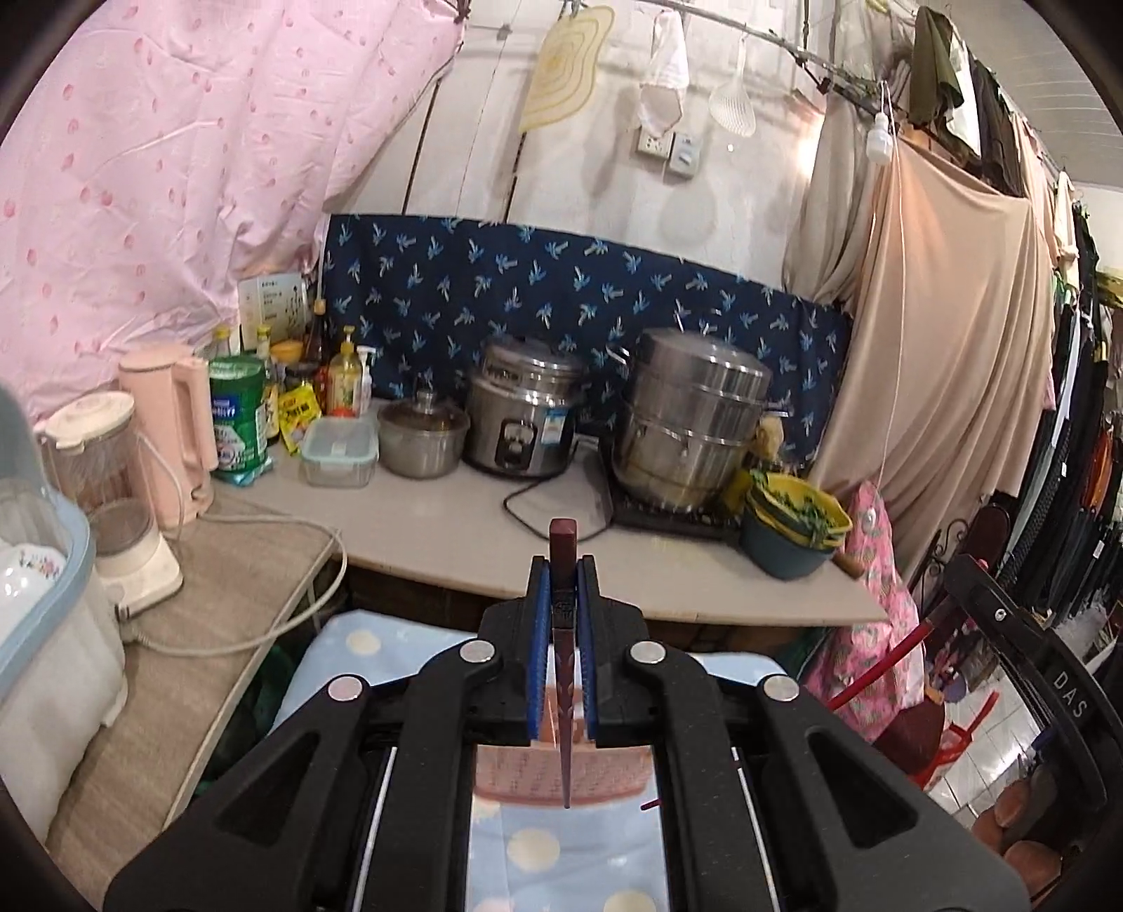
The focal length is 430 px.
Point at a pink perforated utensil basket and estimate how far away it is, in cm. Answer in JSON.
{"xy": [534, 776], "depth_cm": 30.2}
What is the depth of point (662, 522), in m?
0.81
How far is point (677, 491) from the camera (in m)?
0.79
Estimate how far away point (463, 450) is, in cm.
89.9
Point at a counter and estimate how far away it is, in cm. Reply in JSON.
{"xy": [450, 534], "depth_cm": 67.8}
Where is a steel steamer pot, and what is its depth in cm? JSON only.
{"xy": [692, 414], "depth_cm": 72.9}
